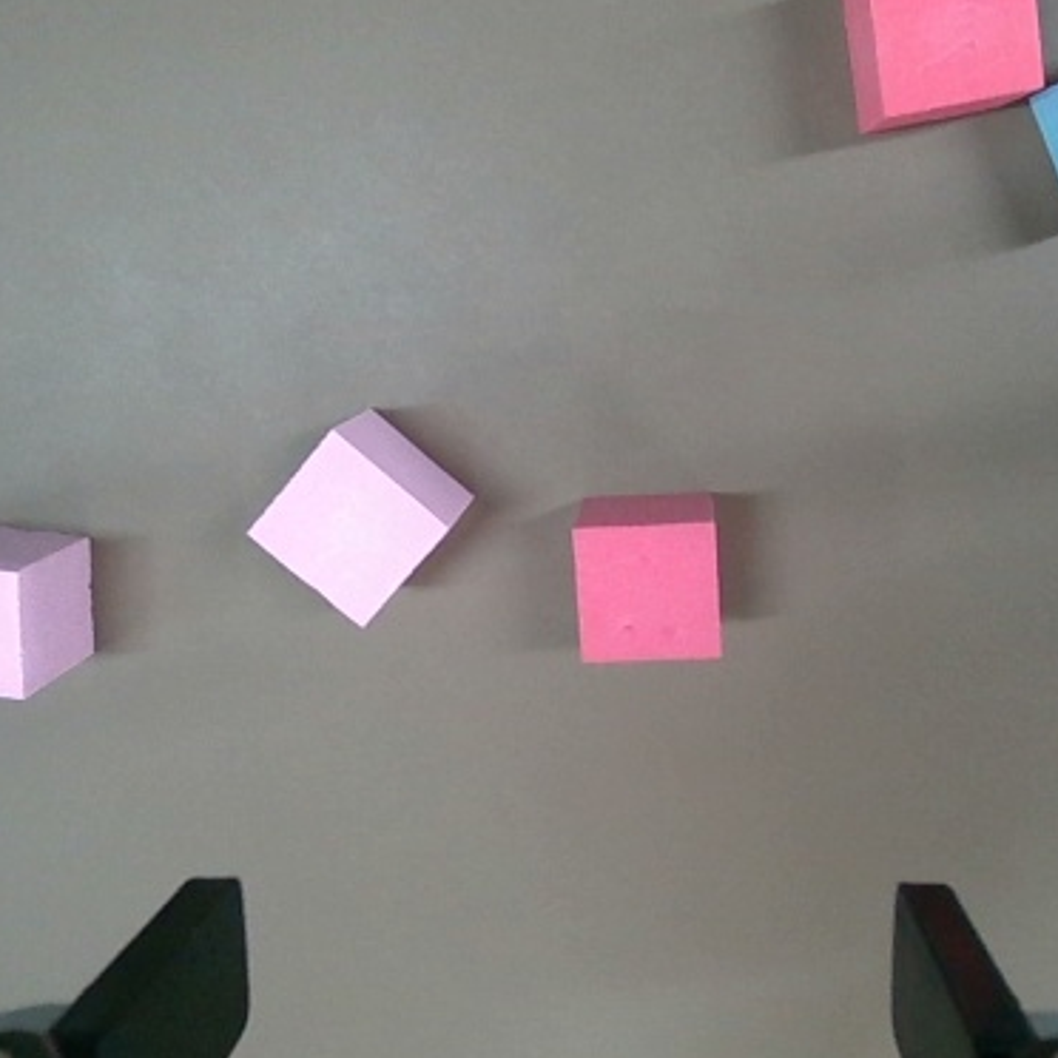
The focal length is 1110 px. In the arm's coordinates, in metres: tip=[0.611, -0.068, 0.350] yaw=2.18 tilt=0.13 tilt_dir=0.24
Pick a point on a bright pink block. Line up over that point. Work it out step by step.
Bright pink block: pixel (644, 547)
Going straight down, the gripper lands at: (645, 531)
Gap right in the image ≈ -0.001 m
Gap up in the image ≈ -0.007 m
Image right, in the arm's axes = (cos(yaw), sin(yaw)) = (cos(2.18), sin(2.18)) = (-0.572, 0.820)
Image up, in the arm's axes = (-sin(yaw), cos(yaw)) = (-0.820, -0.572)
Move = gap right × image right + gap up × image up = -0.001 × (-0.572, 0.820) + (-0.007) × (-0.820, -0.572) = (0.006, 0.003) m
Goal = tip + move = (0.611, -0.068) + (0.006, 0.003) = (0.617, -0.065) m
Distance to move = √(0.006² + 0.003²) = 0.007 m
Already lined up (within 0.02 m)? 0.007 < 0.02, so yes
